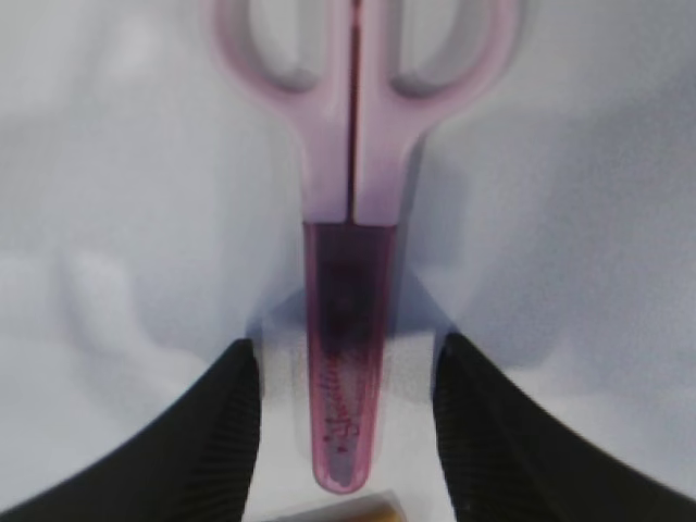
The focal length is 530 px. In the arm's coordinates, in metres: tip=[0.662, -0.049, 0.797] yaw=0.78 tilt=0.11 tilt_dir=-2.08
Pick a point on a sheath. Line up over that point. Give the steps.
Sheath: pixel (348, 327)
Going straight down, the gripper lands at: (344, 352)
Error right in the picture ≈ 0.002 m
Error up in the picture ≈ 0.011 m
Picture right, in the arm's axes = (cos(yaw), sin(yaw)) = (cos(0.78), sin(0.78)) = (0.711, 0.703)
Picture up, in the arm's axes = (-sin(yaw), cos(yaw)) = (-0.703, 0.711)
Move = error right · picture right + error up · picture up = 0.002 · (0.711, 0.703) + 0.011 · (-0.703, 0.711) = (-0.006, 0.009) m
Goal = tip + move = (0.662, -0.049) + (-0.006, 0.009) = (0.656, -0.040) m
Length of the move = √((-0.006)² + 0.009²) = 0.011 m
Already lined up (within 0.02 m)? 0.011 < 0.02, so yes
